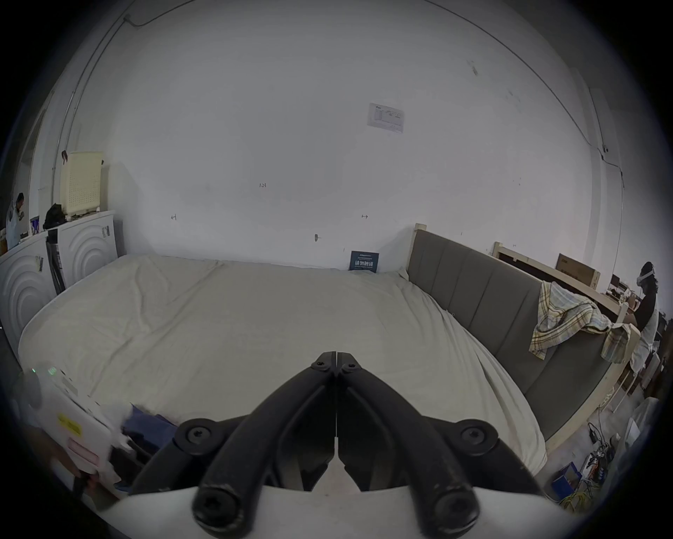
The image puts point (x=236, y=224) at a depth of 1085 millimeters.
Measured from the camera, point (x=223, y=203) is 1031 millimeters away.
The estimated distance from point (x=234, y=404) to point (x=223, y=203) is 1090 millimeters.
